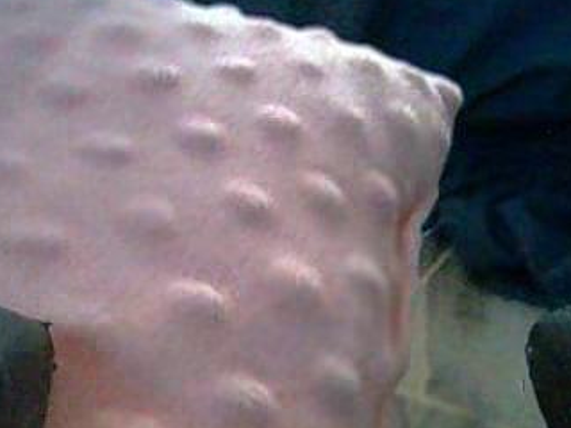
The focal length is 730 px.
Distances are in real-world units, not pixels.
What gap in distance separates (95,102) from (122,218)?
0.109ft

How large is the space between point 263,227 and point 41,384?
57mm

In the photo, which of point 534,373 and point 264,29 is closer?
point 534,373

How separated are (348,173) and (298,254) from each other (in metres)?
0.03

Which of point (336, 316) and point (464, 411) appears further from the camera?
point (464, 411)

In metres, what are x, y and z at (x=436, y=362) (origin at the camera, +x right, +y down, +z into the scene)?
(0.116, 0.116, 0.562)

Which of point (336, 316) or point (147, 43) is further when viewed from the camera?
point (147, 43)

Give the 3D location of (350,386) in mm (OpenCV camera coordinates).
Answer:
(11, 31, 127)

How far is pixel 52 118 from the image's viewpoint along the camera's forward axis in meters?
0.14

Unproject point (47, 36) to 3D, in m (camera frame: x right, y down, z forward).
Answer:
(-0.054, -0.040, 0.164)

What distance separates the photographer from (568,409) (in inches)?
3.55

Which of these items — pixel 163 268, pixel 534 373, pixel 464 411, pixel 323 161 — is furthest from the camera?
pixel 464 411

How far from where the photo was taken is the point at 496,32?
57.4 cm

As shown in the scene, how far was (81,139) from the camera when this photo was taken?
13.9 cm

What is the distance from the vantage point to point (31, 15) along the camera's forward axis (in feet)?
0.56

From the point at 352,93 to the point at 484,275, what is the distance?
0.46 metres

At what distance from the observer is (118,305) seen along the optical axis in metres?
0.11

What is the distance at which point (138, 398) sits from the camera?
0.10 m

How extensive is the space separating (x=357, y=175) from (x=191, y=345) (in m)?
0.07

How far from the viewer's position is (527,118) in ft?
1.97

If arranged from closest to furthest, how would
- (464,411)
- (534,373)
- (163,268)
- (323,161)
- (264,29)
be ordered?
(534,373)
(163,268)
(323,161)
(264,29)
(464,411)

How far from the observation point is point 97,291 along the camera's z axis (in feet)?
0.38

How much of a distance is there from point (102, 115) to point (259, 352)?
60mm
